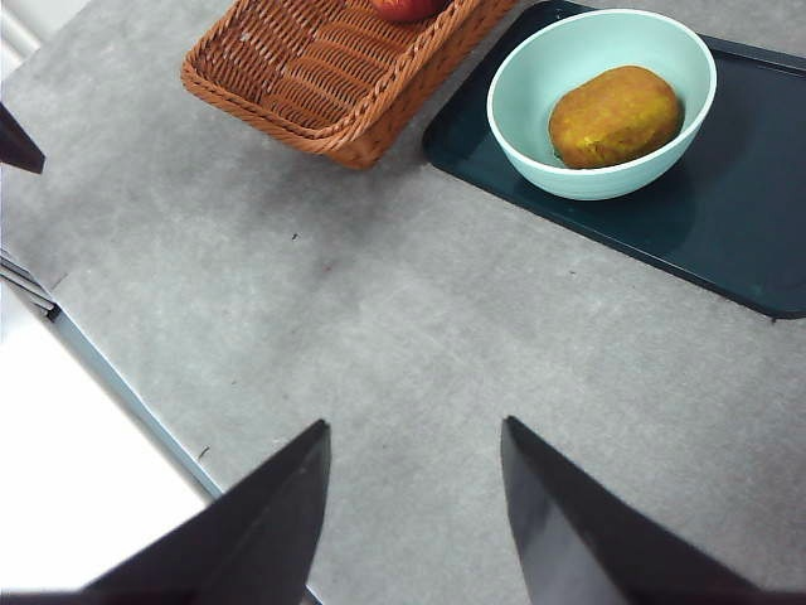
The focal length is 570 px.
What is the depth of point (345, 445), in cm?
32.4
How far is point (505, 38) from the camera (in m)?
0.432
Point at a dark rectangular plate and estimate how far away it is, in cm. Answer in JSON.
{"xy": [705, 227], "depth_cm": 31.8}
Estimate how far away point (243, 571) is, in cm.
7.7
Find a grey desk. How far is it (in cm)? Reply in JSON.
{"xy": [416, 315], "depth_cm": 34.8}
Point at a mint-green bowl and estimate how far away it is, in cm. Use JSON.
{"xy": [542, 57], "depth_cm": 35.2}
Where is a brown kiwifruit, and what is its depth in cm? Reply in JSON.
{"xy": [615, 116], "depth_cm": 31.5}
